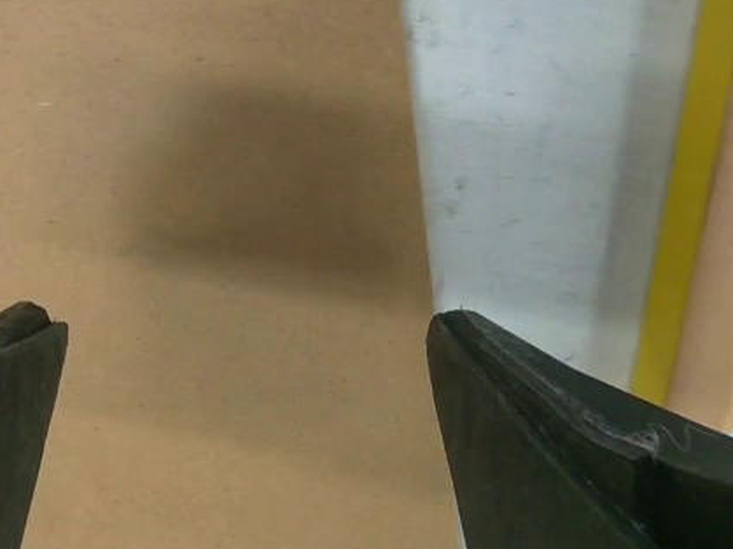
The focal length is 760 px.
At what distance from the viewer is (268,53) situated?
0.506 ft

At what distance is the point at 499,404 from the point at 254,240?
0.259 feet

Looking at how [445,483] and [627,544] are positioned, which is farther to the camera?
[445,483]

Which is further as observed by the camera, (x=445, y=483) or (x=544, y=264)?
(x=445, y=483)

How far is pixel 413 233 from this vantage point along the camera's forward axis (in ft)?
0.568

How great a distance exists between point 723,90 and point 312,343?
0.103 m

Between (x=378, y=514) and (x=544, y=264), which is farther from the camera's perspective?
(x=378, y=514)

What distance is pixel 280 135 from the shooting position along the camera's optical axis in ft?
0.533

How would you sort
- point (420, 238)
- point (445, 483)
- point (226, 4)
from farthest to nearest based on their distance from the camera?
point (445, 483), point (420, 238), point (226, 4)

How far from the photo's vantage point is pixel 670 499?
0.071 meters

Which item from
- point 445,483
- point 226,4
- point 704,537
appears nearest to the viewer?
point 704,537

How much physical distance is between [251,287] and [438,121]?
5.8 centimetres

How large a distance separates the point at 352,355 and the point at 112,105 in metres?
0.082

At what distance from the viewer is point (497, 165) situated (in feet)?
0.543

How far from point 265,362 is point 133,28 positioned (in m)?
0.086

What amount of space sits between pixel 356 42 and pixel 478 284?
62mm

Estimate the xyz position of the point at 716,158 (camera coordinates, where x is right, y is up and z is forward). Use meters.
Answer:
(0.070, 0.024, 0.164)

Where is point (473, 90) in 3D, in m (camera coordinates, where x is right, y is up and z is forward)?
(0.021, 0.038, 0.158)

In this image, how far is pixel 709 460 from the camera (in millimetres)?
80

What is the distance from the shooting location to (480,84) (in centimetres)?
15.7

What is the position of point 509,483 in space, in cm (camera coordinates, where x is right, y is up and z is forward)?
(2.0, -2.9, 11.2)

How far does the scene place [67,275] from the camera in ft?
0.588

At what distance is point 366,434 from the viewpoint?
7.86 inches
